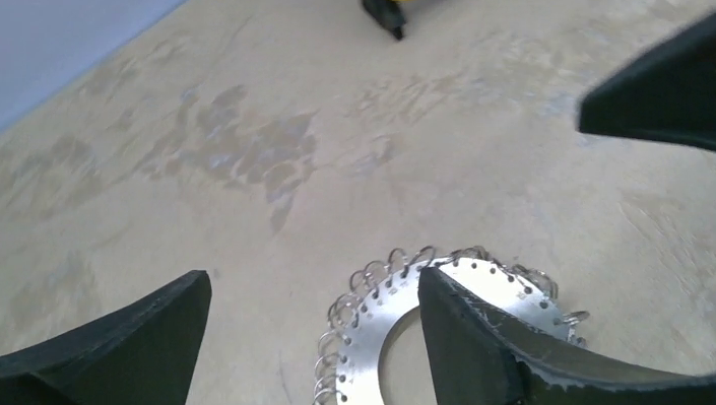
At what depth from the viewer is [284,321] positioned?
0.297 m

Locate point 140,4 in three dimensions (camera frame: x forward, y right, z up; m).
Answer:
(0.518, -0.266, 0.242)

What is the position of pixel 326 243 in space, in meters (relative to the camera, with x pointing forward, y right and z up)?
(0.321, -0.024, -0.030)

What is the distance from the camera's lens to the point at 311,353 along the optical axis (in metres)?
0.283

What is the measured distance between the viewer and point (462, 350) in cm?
10.1

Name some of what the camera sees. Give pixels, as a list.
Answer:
- keyring (378, 308)

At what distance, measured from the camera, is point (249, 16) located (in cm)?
47.5

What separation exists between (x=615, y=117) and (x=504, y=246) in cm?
18.1

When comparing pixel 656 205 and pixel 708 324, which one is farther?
pixel 656 205

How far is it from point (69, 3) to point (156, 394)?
533 millimetres

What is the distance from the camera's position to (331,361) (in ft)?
0.912

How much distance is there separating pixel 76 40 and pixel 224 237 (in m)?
0.351

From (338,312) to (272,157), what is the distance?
14.8cm

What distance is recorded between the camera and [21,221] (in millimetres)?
388

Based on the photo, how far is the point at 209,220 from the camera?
0.350m

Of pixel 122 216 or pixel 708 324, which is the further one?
pixel 122 216

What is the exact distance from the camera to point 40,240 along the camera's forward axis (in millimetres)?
373

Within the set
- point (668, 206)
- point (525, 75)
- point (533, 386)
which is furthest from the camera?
point (525, 75)
